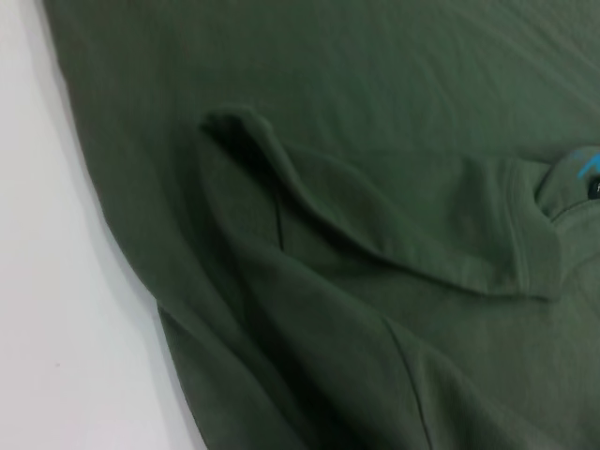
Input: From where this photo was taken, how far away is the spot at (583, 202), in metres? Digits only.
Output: 0.351
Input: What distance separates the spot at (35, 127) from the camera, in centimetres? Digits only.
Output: 22.3
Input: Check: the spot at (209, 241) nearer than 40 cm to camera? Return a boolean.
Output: true
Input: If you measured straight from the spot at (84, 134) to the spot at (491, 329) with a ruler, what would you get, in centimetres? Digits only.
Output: 20.1
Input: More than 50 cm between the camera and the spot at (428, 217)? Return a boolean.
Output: false
